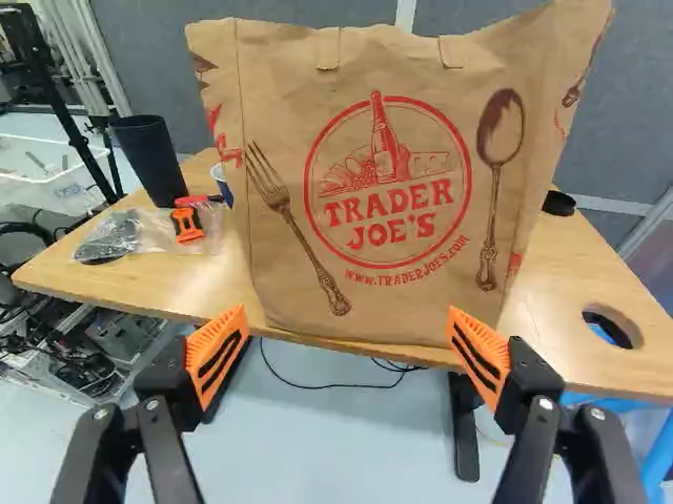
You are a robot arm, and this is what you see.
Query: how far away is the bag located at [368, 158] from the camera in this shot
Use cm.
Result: 25.1
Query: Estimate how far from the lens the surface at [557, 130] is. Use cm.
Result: 21.0
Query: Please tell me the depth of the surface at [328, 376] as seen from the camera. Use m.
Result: 0.954
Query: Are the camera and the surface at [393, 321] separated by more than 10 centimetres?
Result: Yep
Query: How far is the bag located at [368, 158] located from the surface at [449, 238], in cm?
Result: 12.0
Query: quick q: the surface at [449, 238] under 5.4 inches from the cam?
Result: Nope
